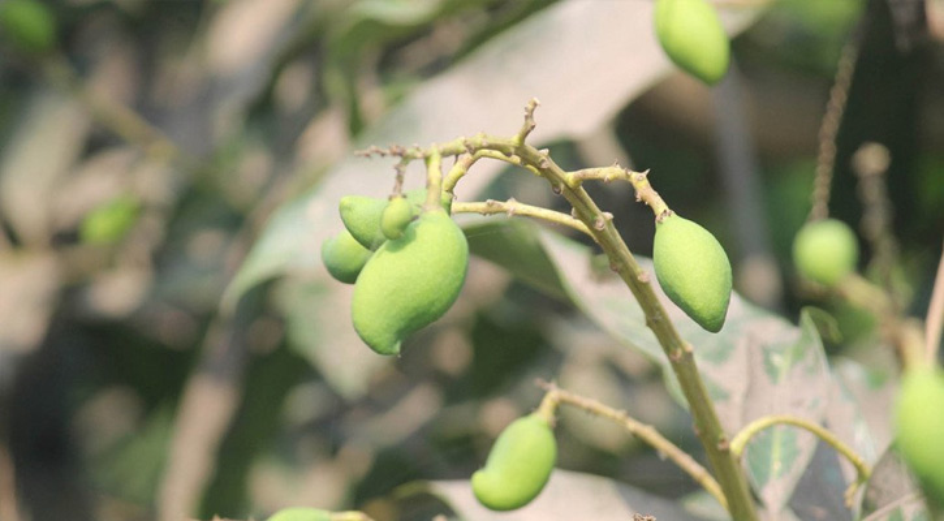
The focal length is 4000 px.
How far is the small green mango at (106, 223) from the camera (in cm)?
216.5
